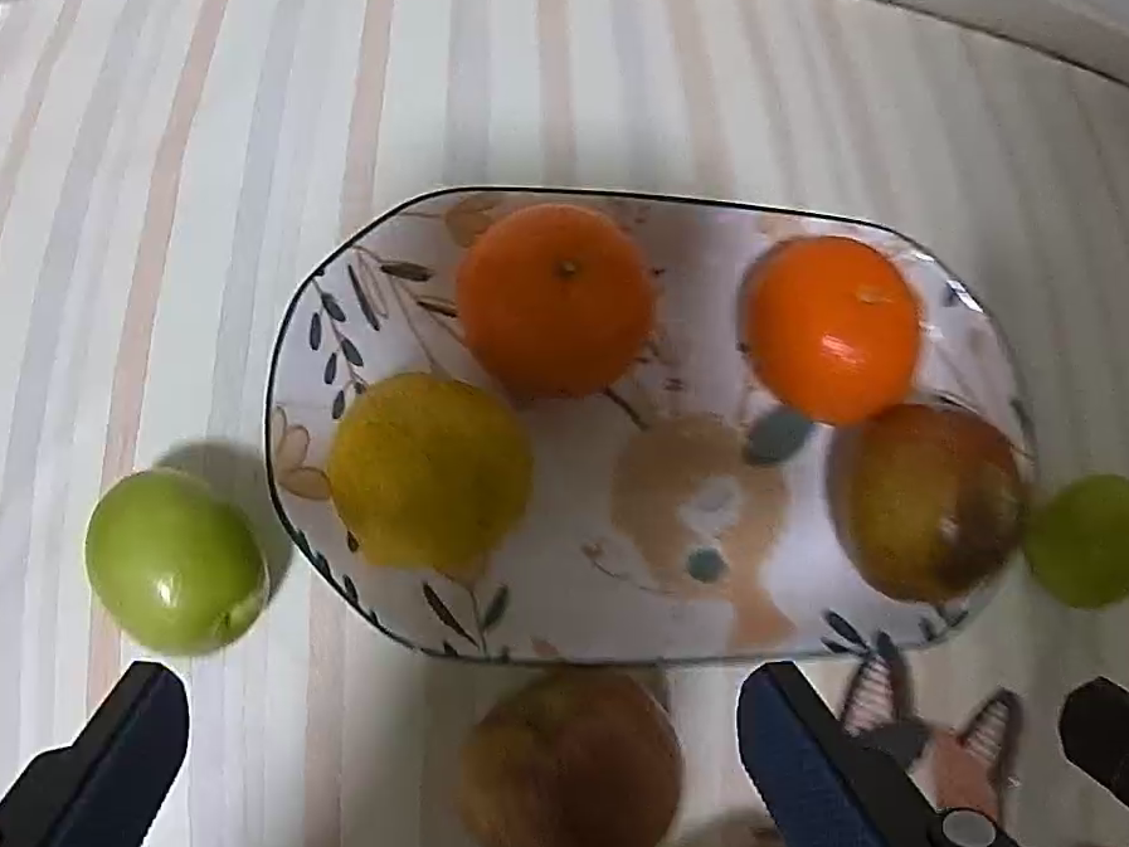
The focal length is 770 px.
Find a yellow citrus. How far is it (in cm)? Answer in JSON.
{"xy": [428, 465], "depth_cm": 20.2}
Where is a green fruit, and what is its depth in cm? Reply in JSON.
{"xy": [176, 566], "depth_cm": 20.9}
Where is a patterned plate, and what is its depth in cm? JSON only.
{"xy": [674, 532], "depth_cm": 25.2}
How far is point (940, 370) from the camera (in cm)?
26.1
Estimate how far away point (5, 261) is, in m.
0.286
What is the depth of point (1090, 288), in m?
0.287
